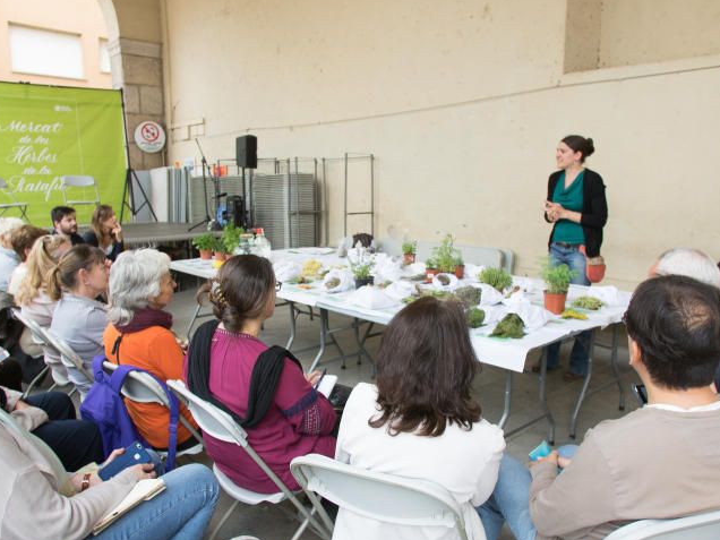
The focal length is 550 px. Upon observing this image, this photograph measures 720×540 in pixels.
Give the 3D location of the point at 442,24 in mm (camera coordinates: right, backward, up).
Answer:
(915, -6276, 2714)

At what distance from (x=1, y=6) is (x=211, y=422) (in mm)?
19065

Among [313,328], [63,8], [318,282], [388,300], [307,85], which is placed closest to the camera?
[388,300]

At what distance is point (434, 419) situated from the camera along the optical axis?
1.43 m

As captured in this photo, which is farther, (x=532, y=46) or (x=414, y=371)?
(x=532, y=46)

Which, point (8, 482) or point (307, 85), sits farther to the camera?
point (307, 85)

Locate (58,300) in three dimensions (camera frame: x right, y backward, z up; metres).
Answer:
(-1.63, -3.02, -0.17)

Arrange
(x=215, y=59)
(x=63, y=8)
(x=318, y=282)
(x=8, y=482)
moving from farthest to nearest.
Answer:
(x=63, y=8)
(x=215, y=59)
(x=318, y=282)
(x=8, y=482)

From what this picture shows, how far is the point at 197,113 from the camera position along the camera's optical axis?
33.5ft

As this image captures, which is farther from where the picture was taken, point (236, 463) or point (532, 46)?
point (532, 46)

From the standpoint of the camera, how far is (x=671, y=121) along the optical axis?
467 centimetres

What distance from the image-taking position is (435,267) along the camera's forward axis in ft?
11.9

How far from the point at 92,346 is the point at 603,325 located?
2602 millimetres

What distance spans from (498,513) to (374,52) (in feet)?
20.9

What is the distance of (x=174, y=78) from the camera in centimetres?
1066

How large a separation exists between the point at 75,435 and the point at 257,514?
82cm

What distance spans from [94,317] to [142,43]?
30.5ft

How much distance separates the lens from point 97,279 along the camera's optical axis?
2.81 metres

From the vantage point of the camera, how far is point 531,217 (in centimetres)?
564

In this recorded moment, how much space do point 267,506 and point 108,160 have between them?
8646mm

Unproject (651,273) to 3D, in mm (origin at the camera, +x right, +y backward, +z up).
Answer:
(1171, -2201, -16)

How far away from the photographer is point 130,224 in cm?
919

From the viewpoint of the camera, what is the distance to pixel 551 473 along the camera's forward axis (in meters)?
1.55
